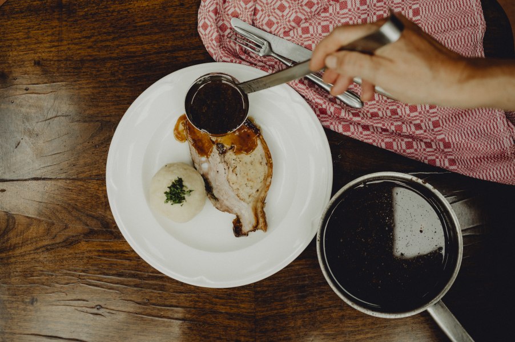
The breadth of the roasted pork slice at <235, 174> is about 95 millimeters.
Based on the photo, the length of the knife at <289, 48> is estimated at 239 millimeters.
The span of the knife at <289, 48> from edge to edge is 20 millimeters.
